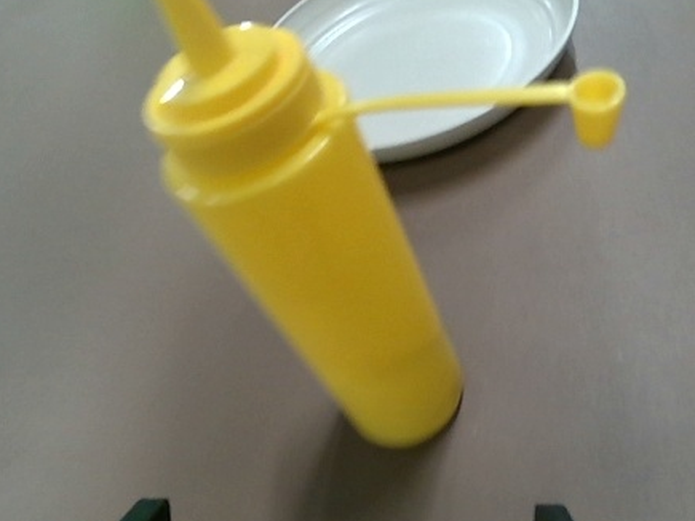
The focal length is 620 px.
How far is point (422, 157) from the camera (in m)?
0.318
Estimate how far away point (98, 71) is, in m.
0.490
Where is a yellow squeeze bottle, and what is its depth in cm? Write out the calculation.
Position in the image: (283, 189)
Edges: (208, 235), (353, 122)
Apparent size = √((353 - 208)² + (235 - 122)²) = 184 px
Physical size ≈ 4.0 cm
Depth = focal length × physical size / apparent size = 620 × 4.0 / 184 = 13.5 cm
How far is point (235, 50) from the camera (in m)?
0.122
